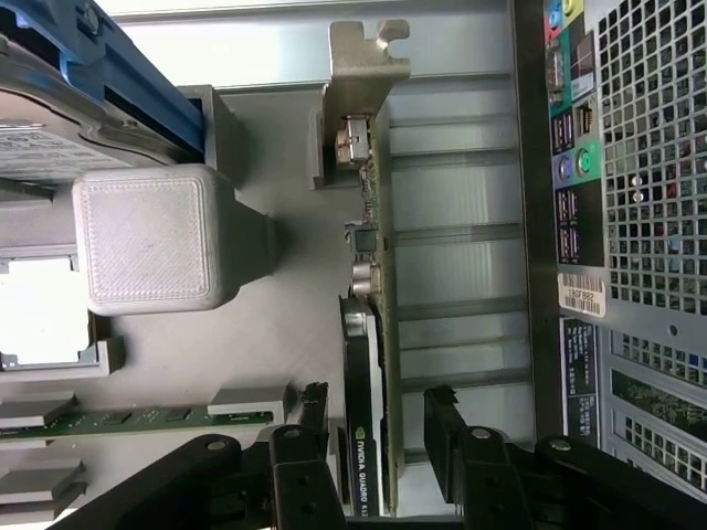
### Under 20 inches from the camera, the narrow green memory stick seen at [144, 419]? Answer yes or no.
yes

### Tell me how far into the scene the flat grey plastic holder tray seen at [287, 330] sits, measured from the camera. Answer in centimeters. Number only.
23

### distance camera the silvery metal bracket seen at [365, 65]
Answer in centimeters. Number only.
10

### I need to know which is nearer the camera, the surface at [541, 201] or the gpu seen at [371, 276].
gpu seen at [371, 276]

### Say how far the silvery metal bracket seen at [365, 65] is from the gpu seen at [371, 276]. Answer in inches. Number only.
3

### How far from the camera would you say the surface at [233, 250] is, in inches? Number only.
4

